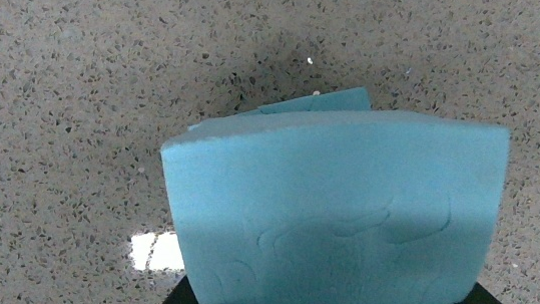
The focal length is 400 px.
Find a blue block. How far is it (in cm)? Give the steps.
Location: (334, 227)
Edge pixels: (180, 246), (487, 246)
Apparent size = 487 - 180 = 307 px
True size: about 5.4 cm
Depth = focal length * true size / apparent size = 400 * 5.4 / 307 = 7.0 cm
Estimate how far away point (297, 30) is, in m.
0.190
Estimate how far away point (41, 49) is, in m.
0.180
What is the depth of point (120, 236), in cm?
18.8
